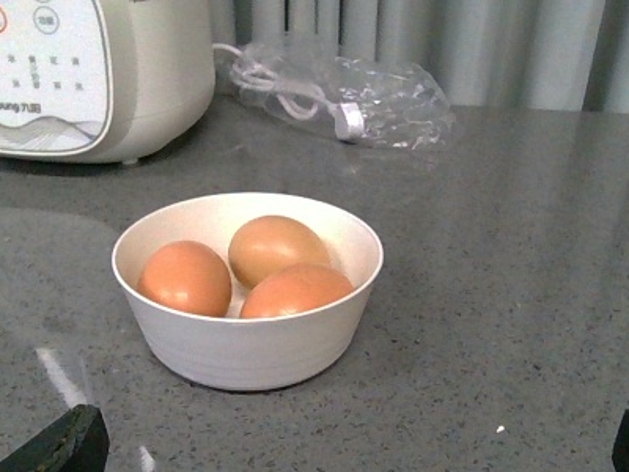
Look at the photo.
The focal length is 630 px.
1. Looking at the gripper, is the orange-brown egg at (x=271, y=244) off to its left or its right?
left
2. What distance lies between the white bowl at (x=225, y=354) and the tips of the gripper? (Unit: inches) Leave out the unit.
6
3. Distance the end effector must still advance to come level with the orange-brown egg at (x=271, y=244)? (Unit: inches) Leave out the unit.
8
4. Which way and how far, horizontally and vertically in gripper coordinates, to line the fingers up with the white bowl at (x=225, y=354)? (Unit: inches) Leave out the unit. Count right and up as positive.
(-1, -3)
